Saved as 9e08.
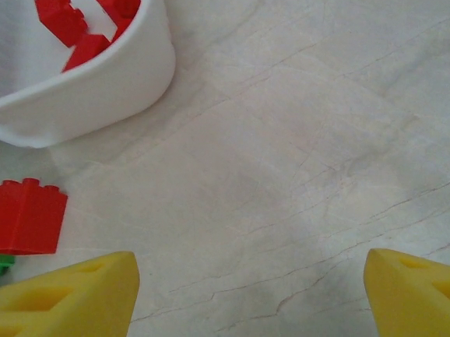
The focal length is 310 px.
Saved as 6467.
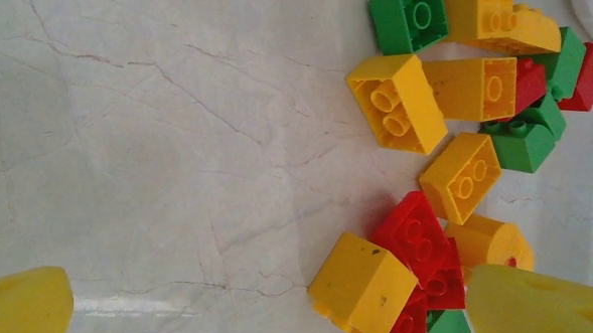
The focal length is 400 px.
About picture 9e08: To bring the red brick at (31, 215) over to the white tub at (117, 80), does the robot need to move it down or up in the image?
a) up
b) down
a
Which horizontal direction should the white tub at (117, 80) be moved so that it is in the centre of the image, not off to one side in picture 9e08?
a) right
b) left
a
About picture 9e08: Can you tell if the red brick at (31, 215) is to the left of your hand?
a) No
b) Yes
b
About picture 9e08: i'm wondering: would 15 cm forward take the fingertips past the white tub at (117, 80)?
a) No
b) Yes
b
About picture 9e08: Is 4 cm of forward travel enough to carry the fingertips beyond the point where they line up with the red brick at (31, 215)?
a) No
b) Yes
a
